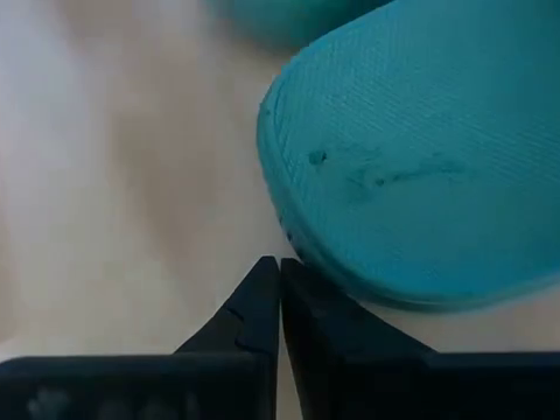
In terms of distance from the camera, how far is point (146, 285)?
0.12 meters

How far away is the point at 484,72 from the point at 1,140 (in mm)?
179

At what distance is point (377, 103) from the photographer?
0.11 meters

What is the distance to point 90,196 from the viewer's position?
0.14 m

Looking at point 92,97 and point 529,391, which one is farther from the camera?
point 92,97

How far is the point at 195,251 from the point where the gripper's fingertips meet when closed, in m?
0.03

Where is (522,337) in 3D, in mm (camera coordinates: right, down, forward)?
(64, 34, 106)

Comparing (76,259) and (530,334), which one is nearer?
(530,334)

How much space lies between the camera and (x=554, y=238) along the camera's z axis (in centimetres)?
10.4

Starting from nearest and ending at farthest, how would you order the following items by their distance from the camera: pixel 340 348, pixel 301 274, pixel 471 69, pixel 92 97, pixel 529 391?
pixel 529 391
pixel 340 348
pixel 301 274
pixel 471 69
pixel 92 97

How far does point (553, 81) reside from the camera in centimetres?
11.3

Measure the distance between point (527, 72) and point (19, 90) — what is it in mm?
190

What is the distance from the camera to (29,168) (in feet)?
0.47

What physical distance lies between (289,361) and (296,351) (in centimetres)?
1.0

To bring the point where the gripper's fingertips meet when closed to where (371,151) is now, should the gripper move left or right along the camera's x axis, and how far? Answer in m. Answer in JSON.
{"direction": "right", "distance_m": 0.022}

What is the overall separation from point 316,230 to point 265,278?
0.02 meters

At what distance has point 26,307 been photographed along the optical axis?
0.406 ft

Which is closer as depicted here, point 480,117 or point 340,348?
point 340,348

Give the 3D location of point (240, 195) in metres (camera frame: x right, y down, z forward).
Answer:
(-0.013, -0.005, 0.128)

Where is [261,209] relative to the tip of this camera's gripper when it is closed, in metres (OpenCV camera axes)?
(-0.009, -0.018, 0.016)

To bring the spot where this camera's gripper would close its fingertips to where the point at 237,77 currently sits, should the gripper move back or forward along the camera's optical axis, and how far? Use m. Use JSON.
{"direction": "forward", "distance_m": 0.034}

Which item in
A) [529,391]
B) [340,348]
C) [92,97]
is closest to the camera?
[529,391]

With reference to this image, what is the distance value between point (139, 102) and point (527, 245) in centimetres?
13.7

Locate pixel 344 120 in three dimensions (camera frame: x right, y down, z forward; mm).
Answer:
(18, -25, 107)

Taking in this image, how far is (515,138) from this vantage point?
0.11 m

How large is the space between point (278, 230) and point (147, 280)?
4.6cm

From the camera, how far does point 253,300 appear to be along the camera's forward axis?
7.7 cm
